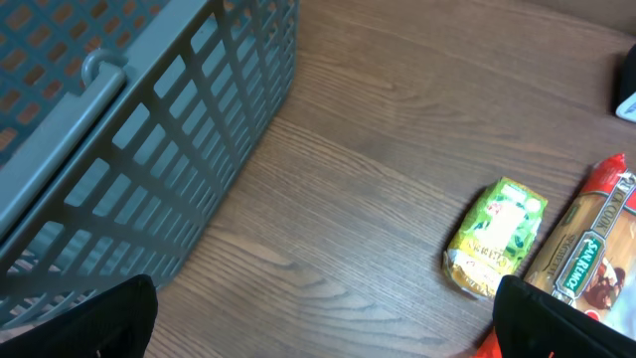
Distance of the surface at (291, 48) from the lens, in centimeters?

The camera sees the surface at (291, 48) at a depth of 35.5cm.

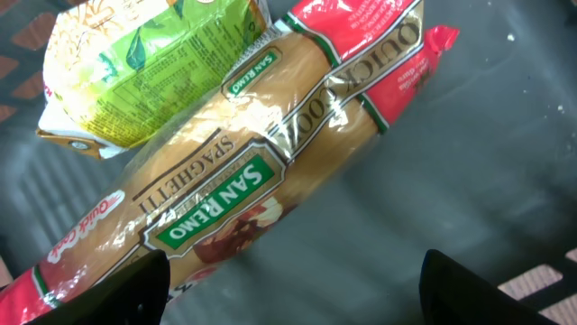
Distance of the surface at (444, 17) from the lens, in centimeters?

The camera sees the surface at (444, 17) at a depth of 17.0cm.

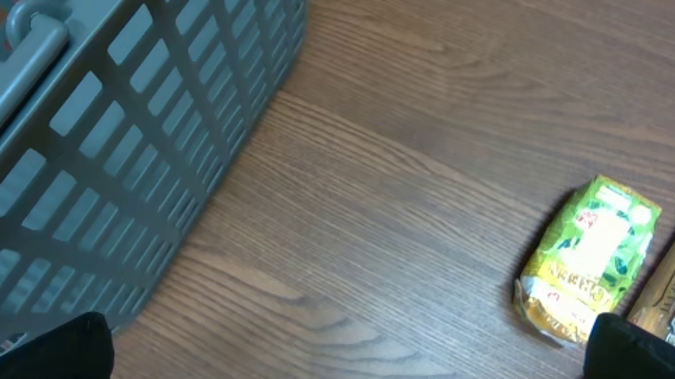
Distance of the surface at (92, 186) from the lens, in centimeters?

The camera sees the surface at (92, 186) at a depth of 21.5cm.

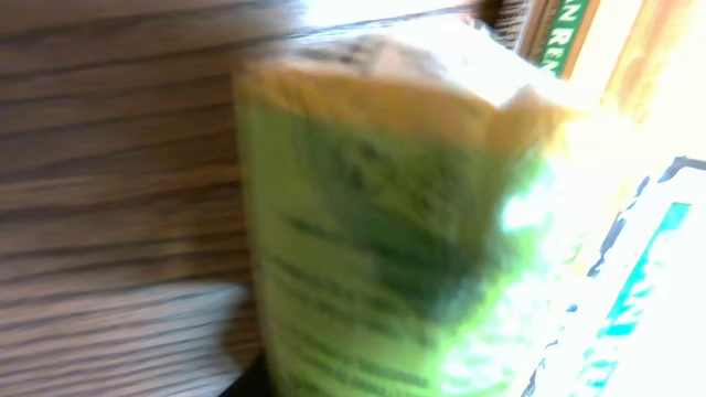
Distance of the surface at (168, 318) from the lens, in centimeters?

The camera sees the surface at (168, 318) at a depth of 9.7cm.

